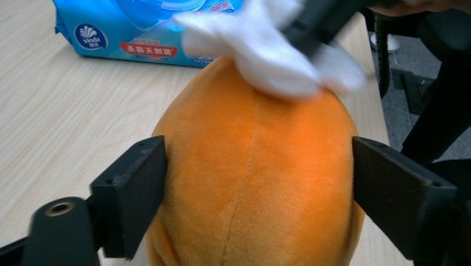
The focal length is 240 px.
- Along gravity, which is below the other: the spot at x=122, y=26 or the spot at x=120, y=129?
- the spot at x=120, y=129
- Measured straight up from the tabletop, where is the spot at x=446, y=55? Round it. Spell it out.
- one inch
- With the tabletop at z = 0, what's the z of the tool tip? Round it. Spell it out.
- three inches
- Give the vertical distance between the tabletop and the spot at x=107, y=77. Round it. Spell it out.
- zero inches
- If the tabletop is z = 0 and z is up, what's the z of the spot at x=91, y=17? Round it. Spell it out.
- two inches
